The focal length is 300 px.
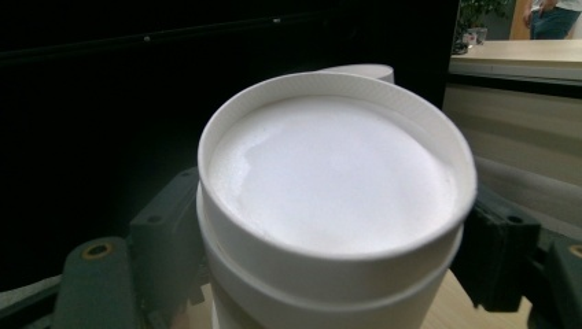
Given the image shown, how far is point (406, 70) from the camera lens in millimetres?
1306

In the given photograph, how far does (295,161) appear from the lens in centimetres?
8.2

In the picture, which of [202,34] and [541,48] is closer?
[202,34]

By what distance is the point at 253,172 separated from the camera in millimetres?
79

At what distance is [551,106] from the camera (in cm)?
121.4

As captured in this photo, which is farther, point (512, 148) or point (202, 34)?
point (512, 148)

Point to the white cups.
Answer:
[336, 199]

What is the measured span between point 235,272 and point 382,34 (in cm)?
151.1

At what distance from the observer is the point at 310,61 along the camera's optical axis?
1.408 meters

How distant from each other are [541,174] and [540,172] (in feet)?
0.045

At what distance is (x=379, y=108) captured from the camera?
9.2 centimetres

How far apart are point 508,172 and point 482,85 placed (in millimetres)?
827

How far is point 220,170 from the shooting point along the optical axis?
0.250 ft

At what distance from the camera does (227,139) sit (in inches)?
3.26

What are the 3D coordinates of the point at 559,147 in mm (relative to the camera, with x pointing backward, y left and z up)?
(-1226, -1114, 69)

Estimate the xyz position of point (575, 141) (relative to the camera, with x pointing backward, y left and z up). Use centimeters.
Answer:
(-117.8, -113.3, 8.8)

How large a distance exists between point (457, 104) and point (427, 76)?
44.8 cm
